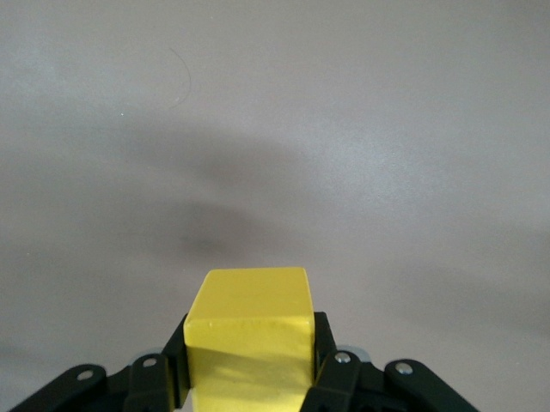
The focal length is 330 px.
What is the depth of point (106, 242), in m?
0.348
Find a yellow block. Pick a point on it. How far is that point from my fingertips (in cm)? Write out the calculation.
Where the fingertips would meet: pixel (255, 328), depth ≈ 16.4 cm
Yellow block: pixel (249, 326), depth ≈ 12.4 cm
Forward = object depth − fingertip depth = 12.4 − 16.4 = -4.0 cm
Right of the fingertips ≈ 0.1 cm
Down from the fingertips ≈ -1.5 cm
Distance = √(forward² + right² + down²) = √((-4.0)² + 0.1² + (-1.5)²) = 4.3 cm
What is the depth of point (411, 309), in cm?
34.4
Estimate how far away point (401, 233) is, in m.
0.333
